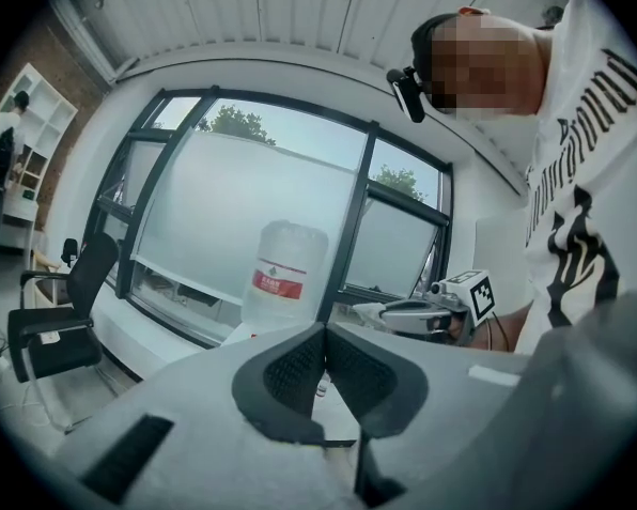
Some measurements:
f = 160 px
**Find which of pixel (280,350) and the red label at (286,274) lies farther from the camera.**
The red label at (286,274).

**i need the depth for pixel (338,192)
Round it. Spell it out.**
One hundred nineteen centimetres.

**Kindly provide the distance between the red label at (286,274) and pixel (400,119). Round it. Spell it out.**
One hundred sixty-six centimetres.

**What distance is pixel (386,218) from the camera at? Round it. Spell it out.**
One hundred twenty-five centimetres.

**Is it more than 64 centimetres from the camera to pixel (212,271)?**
Yes.

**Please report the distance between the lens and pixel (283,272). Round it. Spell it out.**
Fifty-three centimetres.

